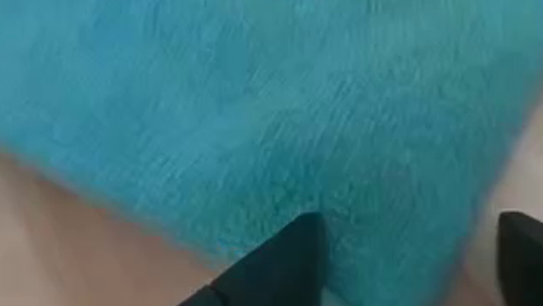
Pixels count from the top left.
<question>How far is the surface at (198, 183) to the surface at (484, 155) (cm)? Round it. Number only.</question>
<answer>6</answer>
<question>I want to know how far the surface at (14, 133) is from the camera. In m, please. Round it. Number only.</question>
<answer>0.14</answer>
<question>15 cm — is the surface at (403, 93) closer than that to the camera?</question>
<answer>yes</answer>
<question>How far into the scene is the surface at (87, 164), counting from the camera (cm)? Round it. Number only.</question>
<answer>13</answer>
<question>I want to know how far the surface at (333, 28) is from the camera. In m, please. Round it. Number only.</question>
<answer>0.12</answer>
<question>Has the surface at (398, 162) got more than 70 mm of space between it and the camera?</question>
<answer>yes</answer>
